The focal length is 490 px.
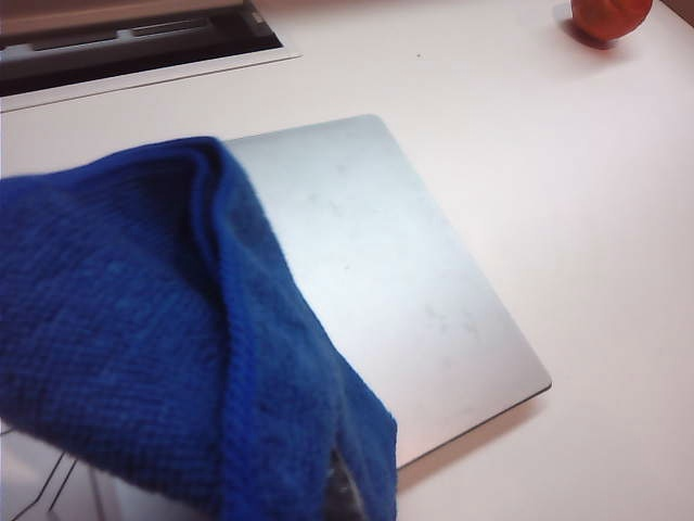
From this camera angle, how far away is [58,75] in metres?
0.367

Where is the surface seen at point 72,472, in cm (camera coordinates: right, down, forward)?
(-12.3, 9.1, 21.3)

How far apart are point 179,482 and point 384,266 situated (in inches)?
8.92

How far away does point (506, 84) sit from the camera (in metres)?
0.473

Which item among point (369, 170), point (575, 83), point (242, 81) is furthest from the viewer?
point (575, 83)

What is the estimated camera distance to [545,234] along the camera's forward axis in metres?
0.377

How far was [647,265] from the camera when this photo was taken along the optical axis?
382mm

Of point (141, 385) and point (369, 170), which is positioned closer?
point (141, 385)

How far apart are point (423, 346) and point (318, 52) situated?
292 millimetres

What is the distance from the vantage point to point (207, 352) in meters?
0.101

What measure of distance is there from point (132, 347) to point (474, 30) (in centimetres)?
51.7

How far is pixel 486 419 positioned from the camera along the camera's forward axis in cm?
26.9

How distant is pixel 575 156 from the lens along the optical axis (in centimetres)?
43.5

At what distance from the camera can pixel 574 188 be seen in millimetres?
412

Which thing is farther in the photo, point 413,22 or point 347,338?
point 413,22

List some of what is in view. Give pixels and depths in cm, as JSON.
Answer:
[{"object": "laptop", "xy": [401, 293], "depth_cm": 30.0}, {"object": "rag", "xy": [164, 347], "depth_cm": 9.7}]

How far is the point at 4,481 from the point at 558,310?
32.3 cm

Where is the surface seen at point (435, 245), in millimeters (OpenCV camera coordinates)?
(52, -11, 325)
